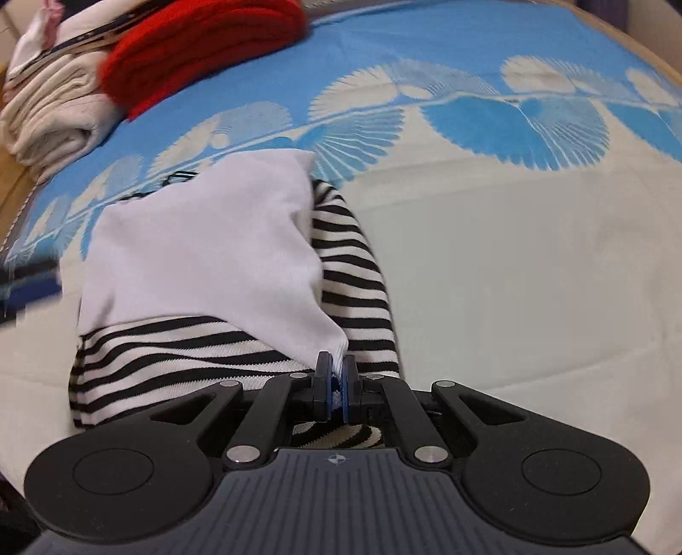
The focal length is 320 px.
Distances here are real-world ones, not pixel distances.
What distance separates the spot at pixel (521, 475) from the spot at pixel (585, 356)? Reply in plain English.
A straight line from the spot at pixel (521, 475) to the spot at pixel (585, 356) would be 19.0 centimeters long.
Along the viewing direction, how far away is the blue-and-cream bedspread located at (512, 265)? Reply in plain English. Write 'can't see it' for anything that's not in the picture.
From the look of it, the blue-and-cream bedspread located at (512, 265) is 22.4 centimeters from the camera.
